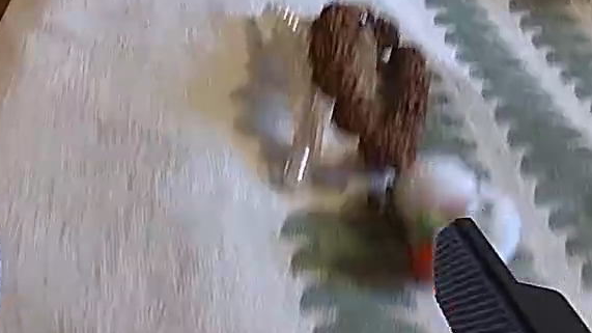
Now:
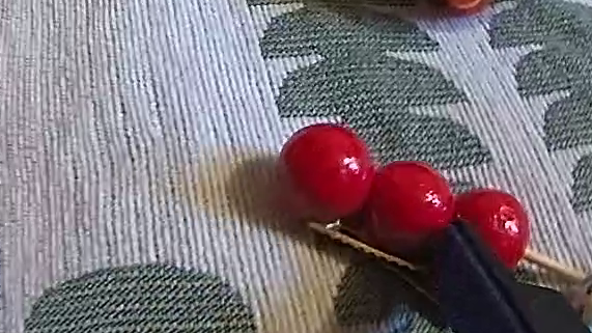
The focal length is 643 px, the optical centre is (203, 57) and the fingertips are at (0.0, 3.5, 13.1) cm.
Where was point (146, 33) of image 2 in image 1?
[222, 298]
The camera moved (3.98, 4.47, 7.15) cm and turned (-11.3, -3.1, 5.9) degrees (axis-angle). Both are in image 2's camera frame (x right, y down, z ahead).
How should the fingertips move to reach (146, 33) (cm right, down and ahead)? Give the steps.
Match in image 1: (222, 298)
Lens distortion: significant, but it mostly cancels in the depth
Without the rotation = (222, 298) rotated by (11.3, 3.1, -5.9) degrees = (272, 158)
Disparity in x = 272 − 146 = 126 px
Pixels from centre = 272 − 203 = 69 px
Depth = (focal length × move right − pixels from centre × move ahead) ÷ disparity = (643 × 3.98 − 69 × 7.15) ÷ 126 = (2559.14 − 493.35) ÷ 126 = 2065.79 ÷ 126 = 16.4 cm
Right of the camera = (x − centre x) × depth ÷ focal length = (146 − 203) × 16.4 ÷ 643 = -1.5 cm
Down from the camera = (y − centre y) × depth ÷ focal length = (33 − 57) × 16.4 ÷ 643 = -0.6 cm
Offset = (right, down, depth) − fingertips = (-1.5, -0.6, 16.4) − (0.0, 3.5, 13.1) = (-1.5, -4.1, 3.3) cm
If I closed now, would that point be between the fingertips? no
